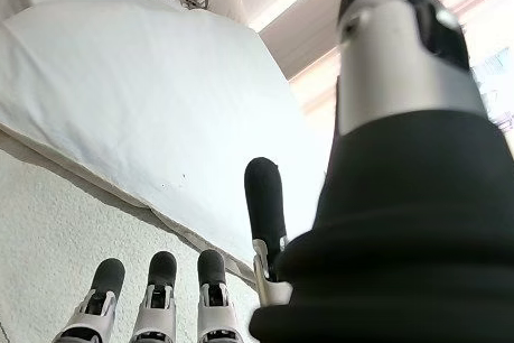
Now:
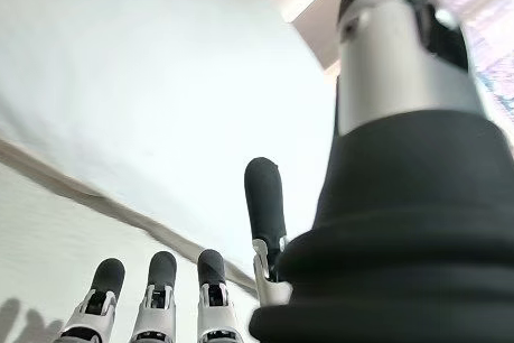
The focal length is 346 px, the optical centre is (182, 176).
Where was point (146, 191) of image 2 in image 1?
[178, 203]
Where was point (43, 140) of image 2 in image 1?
[100, 160]
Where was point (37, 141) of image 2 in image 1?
[95, 160]
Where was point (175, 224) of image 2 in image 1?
[199, 231]
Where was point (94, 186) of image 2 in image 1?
[139, 199]
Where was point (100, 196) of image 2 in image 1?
[142, 207]
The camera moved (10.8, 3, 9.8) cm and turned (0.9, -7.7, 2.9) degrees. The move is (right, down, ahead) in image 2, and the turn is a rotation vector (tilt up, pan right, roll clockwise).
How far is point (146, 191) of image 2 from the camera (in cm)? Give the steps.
Same point in image 1: (178, 203)
Lens distortion: small
Without the rotation = (178, 203) rotated by (-0.9, 7.7, -2.9) degrees = (226, 208)
Shift in x = 226 − 146 = 80 px
Pixels from centre = 226 − 182 = 44 px
Depth = (focal length × move right − pixels from centre × move ahead) ÷ shift = (346 × 10.8 − 44 × 9.8) ÷ 80 = (3736.8 − 431.2) ÷ 80 = 3305.6 ÷ 80 = 41.3 cm
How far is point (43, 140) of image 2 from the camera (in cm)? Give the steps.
Same point in image 1: (100, 160)
Lens distortion: small
Without the rotation = (100, 160) rotated by (-0.9, 7.7, -2.9) degrees = (147, 169)
Shift in x = 147 − 43 = 104 px
Pixels from centre = 147 − 182 = -35 px
Depth = (focal length × move right − pixels from centre × move ahead) ÷ shift = (346 × 10.8 − (-35) × 9.8) ÷ 104 = (3736.8 − (-343)) ÷ 104 = 4079.8 ÷ 104 = 39.2 cm
